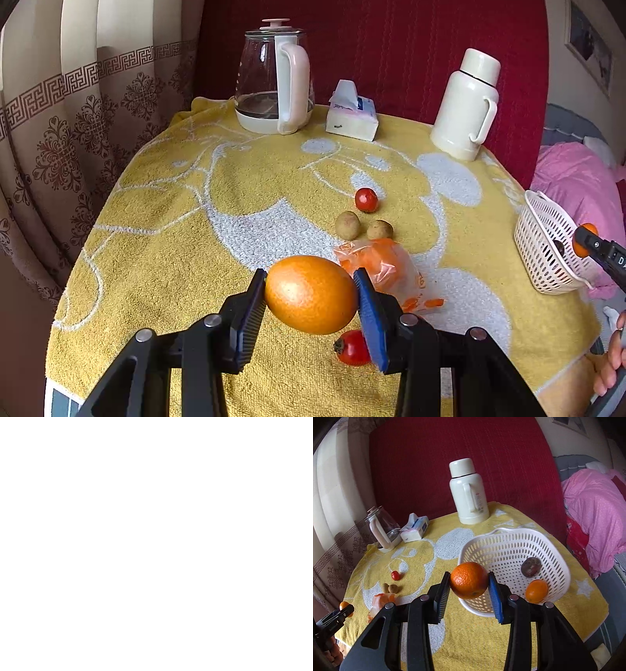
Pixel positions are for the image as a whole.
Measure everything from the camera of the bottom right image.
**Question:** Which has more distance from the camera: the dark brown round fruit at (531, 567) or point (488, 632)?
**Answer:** The dark brown round fruit at (531, 567)

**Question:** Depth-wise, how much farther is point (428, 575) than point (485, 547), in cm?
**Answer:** Approx. 4.4 centimetres

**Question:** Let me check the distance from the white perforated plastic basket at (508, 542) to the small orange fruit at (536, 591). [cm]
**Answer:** Approx. 11.8 centimetres

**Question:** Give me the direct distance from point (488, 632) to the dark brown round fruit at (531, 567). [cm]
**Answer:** Approx. 13.7 centimetres

